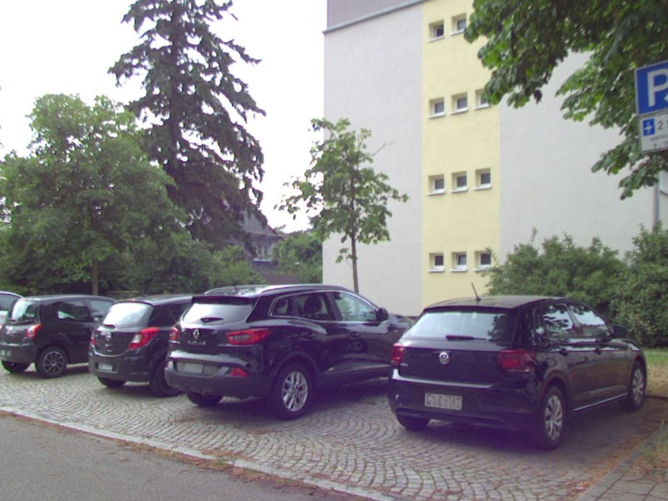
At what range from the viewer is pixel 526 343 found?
6.35m

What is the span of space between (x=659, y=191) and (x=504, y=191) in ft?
15.2

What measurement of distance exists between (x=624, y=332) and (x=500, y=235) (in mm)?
15530

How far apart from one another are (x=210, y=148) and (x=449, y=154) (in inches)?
1060

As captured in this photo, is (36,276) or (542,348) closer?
(542,348)

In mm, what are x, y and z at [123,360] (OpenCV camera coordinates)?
(-3097, 1573, 9644)

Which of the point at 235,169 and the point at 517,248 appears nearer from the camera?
the point at 517,248

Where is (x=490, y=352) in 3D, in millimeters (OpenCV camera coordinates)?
(1472, 940, 6415)

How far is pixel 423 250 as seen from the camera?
24988 mm

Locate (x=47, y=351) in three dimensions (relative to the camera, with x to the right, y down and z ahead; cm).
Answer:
(-511, 174, 1158)

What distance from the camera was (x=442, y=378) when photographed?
674cm

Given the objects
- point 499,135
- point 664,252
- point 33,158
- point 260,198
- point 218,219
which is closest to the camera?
point 664,252

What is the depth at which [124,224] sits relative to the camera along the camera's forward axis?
19.7 metres

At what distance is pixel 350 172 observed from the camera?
49.9 feet

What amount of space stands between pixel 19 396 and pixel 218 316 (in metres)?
4.14

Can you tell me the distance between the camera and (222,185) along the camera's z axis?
141 ft

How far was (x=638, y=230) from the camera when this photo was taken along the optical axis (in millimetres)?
20585

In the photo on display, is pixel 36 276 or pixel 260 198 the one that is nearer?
pixel 36 276

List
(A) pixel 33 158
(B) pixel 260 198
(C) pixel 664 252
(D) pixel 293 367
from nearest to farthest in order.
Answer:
(D) pixel 293 367
(C) pixel 664 252
(A) pixel 33 158
(B) pixel 260 198

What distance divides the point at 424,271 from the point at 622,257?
6788 mm

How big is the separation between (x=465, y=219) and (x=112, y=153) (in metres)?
12.1

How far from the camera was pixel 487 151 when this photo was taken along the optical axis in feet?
77.8

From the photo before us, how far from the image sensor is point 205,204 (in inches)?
1759
